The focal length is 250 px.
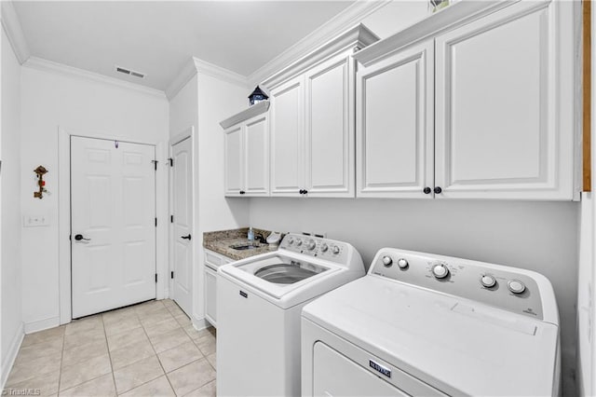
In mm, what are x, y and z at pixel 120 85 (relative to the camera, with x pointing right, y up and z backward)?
(-2183, 1392, -3059)

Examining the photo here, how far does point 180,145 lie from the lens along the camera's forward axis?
3086 millimetres

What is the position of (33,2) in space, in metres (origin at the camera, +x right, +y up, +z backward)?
(-1.94, 1.44, -1.83)

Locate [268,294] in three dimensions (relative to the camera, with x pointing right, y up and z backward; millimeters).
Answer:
(-148, -485, -1250)

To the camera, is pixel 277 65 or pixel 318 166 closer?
pixel 318 166

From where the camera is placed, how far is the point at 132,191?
10.4 feet

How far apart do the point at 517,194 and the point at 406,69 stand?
763 mm

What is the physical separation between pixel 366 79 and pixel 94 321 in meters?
3.64

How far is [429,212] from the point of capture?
1.48m

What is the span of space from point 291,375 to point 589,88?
4.87ft

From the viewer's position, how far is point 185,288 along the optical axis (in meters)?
2.95

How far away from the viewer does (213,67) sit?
2.72 m

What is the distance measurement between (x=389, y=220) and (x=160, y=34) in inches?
98.5

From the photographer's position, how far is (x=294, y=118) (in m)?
1.89

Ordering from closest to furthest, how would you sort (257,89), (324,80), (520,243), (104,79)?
(520,243) → (324,80) → (257,89) → (104,79)

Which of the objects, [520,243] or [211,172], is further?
[211,172]

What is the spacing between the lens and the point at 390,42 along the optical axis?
1281mm

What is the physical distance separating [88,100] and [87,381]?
9.38 ft

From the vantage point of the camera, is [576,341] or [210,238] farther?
[210,238]

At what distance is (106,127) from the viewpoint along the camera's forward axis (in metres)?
3.01

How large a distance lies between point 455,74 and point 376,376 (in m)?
1.25

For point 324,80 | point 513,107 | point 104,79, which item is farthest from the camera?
point 104,79

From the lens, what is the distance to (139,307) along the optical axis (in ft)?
10.3
